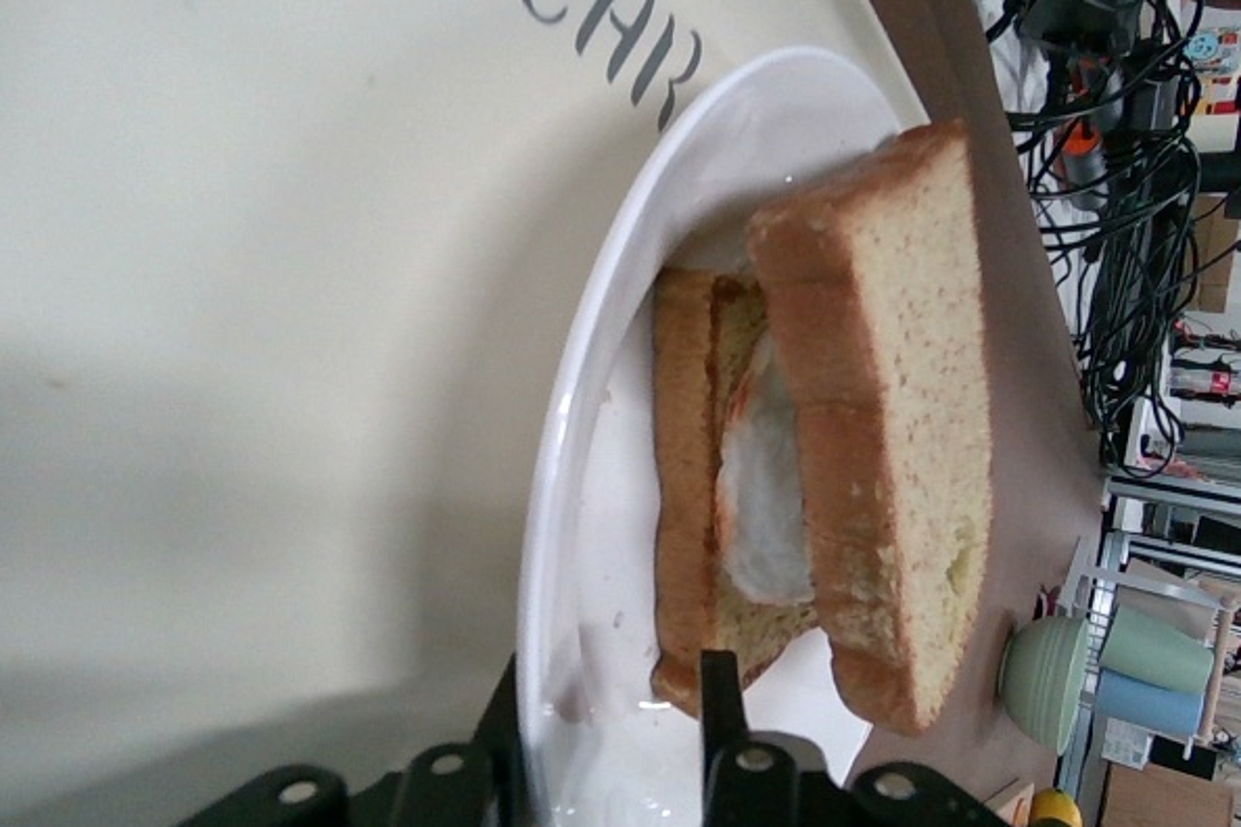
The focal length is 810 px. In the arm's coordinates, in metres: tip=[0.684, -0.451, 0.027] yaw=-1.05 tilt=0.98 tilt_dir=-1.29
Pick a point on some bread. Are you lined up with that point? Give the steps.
Bread: pixel (865, 255)
Going straight down, the gripper lands at: (588, 681)
Gap right in the image ≈ 0.038 m
Gap up in the image ≈ 0.087 m
Image right, in the arm's axes = (cos(yaw), sin(yaw)) = (cos(-1.05), sin(-1.05)) = (0.498, -0.867)
Image up, in the arm's axes = (-sin(yaw), cos(yaw)) = (0.867, 0.498)
Move = gap right · image right + gap up · image up = 0.038 · (0.498, -0.867) + 0.087 · (0.867, 0.498) = (0.094, 0.010) m
New position = tip + move = (0.684, -0.451) + (0.094, 0.010) = (0.778, -0.441) m
Length of the move = √(0.094² + 0.010²) = 0.095 m
Lined up (within 0.02 m)? 0.095 ≥ 0.02, so no
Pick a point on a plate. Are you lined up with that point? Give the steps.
Plate: pixel (611, 752)
Going straight down, the gripper lands at: (588, 681)
Gap right in the image ≈ 0.004 m
Gap up in the image ≈ -0.019 m
Image right, in the arm's axes = (cos(yaw), sin(yaw)) = (cos(-1.05), sin(-1.05)) = (0.498, -0.867)
Image up, in the arm's axes = (-sin(yaw), cos(yaw)) = (0.867, 0.498)
Move = gap right · image right + gap up · image up = 0.004 · (0.498, -0.867) + (-0.019) · (0.867, 0.498) = (-0.014, -0.013) m
New position = tip + move = (0.684, -0.451) + (-0.014, -0.013) = (0.670, -0.464) m
Length of the move = √((-0.014)² + (-0.013)²) = 0.019 m
Lined up (within 0.02 m)? 0.019 < 0.02, so yes
